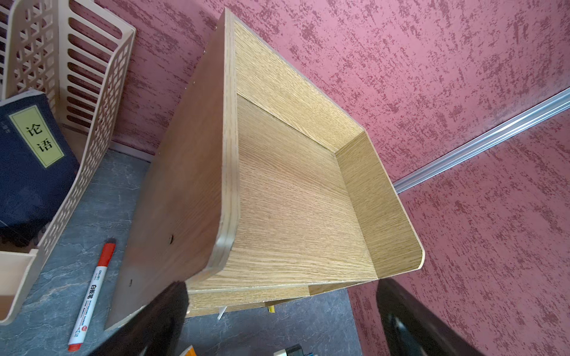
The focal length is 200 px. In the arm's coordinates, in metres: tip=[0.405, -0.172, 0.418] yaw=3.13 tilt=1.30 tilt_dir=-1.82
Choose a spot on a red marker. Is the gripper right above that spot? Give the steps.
Red marker: at (86, 313)
Spot straight below the gripper: (204, 317)
Gap right in the picture ≈ -0.062 m
Gap up in the picture ≈ 0.036 m
Picture right, in the arm's axes = (cos(yaw), sin(yaw)) = (cos(3.13), sin(3.13)) = (-1.000, 0.012)
Picture up, in the arm's axes = (-sin(yaw), cos(yaw)) = (-0.012, -1.000)
Move = gap right * picture right + gap up * picture up = -0.062 * (-1.000, 0.012) + 0.036 * (-0.012, -1.000) = (0.062, -0.037) m
Goal = tip + move = (0.405, -0.172) + (0.062, -0.037) = (0.467, -0.209) m
Distance to move = sqrt(0.062^2 + (-0.037)^2) = 0.072 m
Lined up (within 0.02 m)? 0.072 >= 0.02, so no
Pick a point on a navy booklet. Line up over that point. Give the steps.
Navy booklet: at (50, 158)
Spot straight below the gripper: (204, 317)
Gap right in the picture ≈ -0.204 m
Gap up in the picture ≈ 0.203 m
Picture right, in the arm's axes = (cos(yaw), sin(yaw)) = (cos(3.13), sin(3.13)) = (-1.000, 0.012)
Picture up, in the arm's axes = (-sin(yaw), cos(yaw)) = (-0.012, -1.000)
Move = gap right * picture right + gap up * picture up = -0.204 * (-1.000, 0.012) + 0.203 * (-0.012, -1.000) = (0.202, -0.205) m
Goal = tip + move = (0.405, -0.172) + (0.202, -0.205) = (0.607, -0.377) m
Distance to move = sqrt(0.202^2 + (-0.205)^2) = 0.288 m
Lined up before the move (within 0.02 m)? 0.288 >= 0.02, so no
